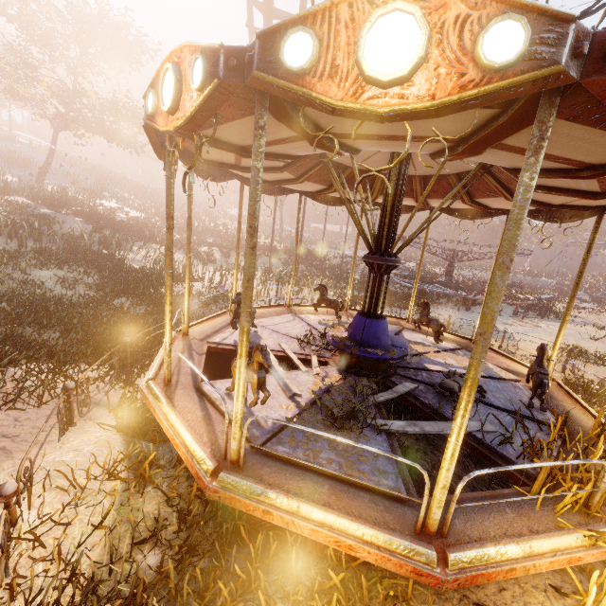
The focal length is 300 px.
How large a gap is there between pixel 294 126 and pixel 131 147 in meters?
33.2

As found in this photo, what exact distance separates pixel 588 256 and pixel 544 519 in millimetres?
4882

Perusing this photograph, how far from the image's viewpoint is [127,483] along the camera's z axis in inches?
158

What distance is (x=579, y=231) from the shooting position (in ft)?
212

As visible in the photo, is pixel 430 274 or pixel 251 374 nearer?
pixel 251 374

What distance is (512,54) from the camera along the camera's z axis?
5.21ft

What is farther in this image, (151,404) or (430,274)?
(430,274)

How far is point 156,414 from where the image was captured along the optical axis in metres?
3.84

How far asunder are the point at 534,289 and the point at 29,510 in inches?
1784

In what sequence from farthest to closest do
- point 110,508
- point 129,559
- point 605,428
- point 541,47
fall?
point 605,428, point 110,508, point 129,559, point 541,47

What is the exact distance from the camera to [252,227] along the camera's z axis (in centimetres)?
254

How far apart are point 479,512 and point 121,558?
11.7 ft

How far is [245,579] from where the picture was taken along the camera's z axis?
286cm

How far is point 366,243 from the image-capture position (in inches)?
220

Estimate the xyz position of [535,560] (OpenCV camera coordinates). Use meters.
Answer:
(1.94, 2.14, 2.53)

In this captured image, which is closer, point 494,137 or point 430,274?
point 494,137

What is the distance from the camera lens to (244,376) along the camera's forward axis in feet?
9.46

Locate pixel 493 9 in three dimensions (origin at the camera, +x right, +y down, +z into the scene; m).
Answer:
(1.00, -1.54, 1.59)

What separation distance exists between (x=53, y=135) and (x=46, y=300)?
2570cm

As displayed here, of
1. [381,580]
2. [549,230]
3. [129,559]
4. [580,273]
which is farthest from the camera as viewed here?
[549,230]

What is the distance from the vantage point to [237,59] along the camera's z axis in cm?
214

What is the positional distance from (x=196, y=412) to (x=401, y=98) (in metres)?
3.87

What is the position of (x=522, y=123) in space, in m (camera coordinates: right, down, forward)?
(1.56, -1.28, 2.16)
